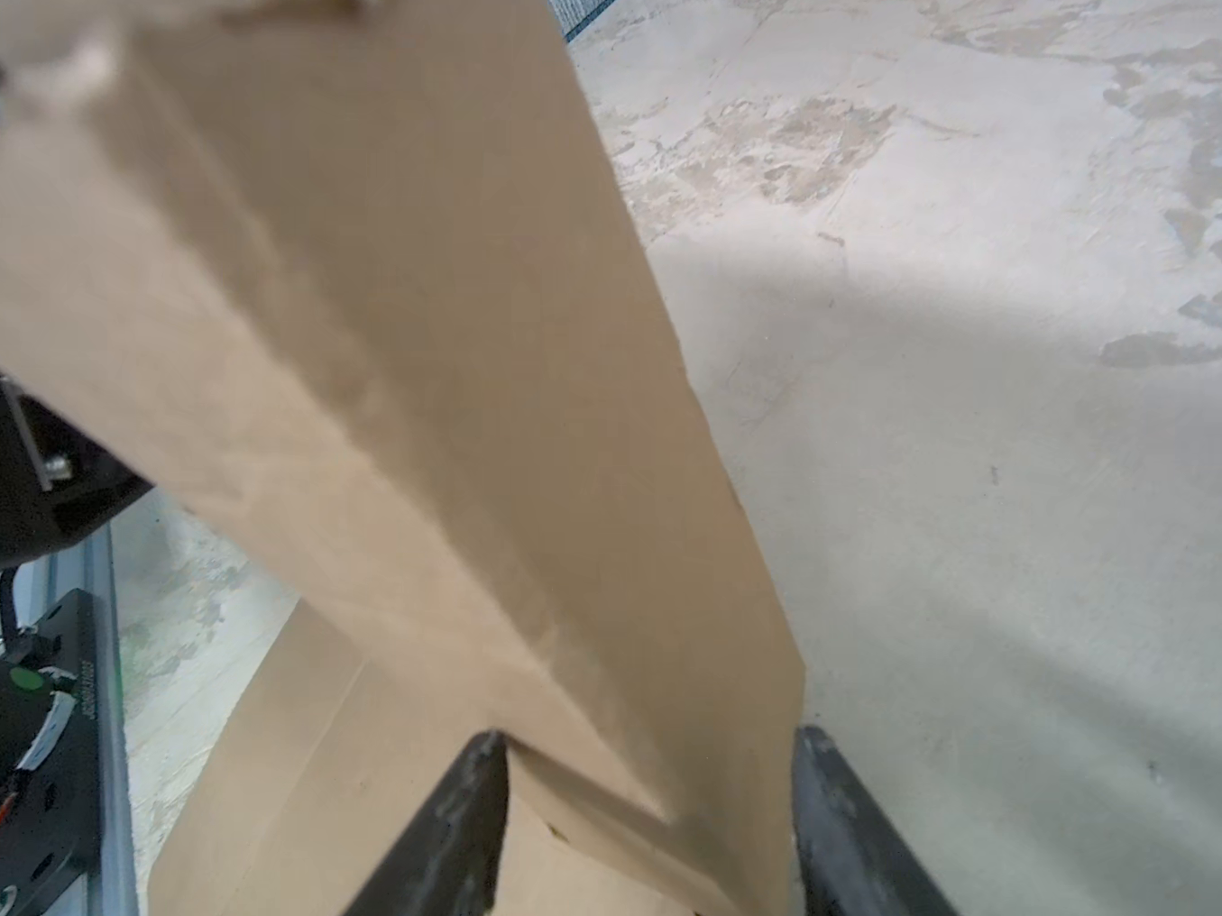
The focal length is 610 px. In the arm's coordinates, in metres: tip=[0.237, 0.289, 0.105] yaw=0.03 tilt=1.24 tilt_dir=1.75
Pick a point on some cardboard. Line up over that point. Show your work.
Cardboard: at (280, 236)
Where the gripper would land: (786, 868)
Offset right in the image: about 0.007 m (as if seen from straight overhead; perspective puts the point's pixel left of the landing spot)
Offset up in the image: about 0.015 m
Image right, in the arm's axes = (cos(yaw), sin(yaw)) = (cos(0.03), sin(0.03)) = (1.000, 0.030)
Image up, in the arm's axes = (-sin(yaw), cos(yaw)) = (-0.030, 1.000)
Move = offset right * image right + offset up * image up = 0.007 * (1.000, 0.030) + 0.015 * (-0.030, 1.000) = (0.007, 0.015) m
New position = tip + move = (0.237, 0.289) + (0.007, 0.015) = (0.244, 0.304) m
Distance to move = sqrt(0.007^2 + 0.015^2) = 0.017 m
Lined up already (within 0.02 m)? 0.017 < 0.02, so yes
